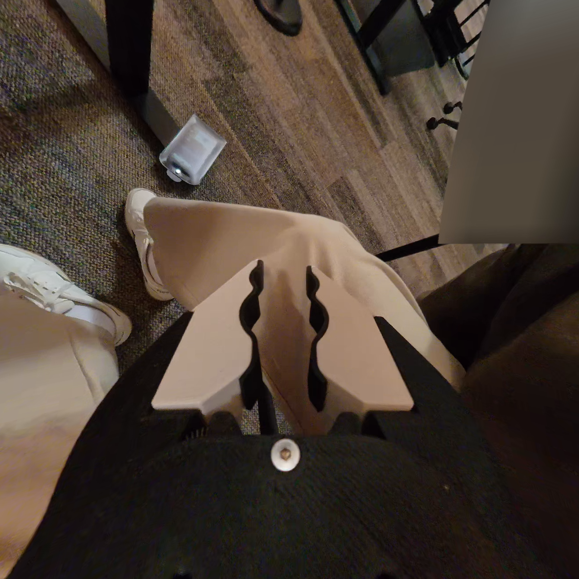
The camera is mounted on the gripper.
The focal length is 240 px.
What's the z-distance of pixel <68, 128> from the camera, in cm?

57.9cm

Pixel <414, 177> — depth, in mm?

1421mm

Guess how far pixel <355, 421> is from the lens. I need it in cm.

6.0cm

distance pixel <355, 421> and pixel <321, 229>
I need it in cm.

12.7cm

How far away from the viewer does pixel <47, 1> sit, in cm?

59.3cm

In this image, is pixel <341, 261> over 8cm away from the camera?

yep

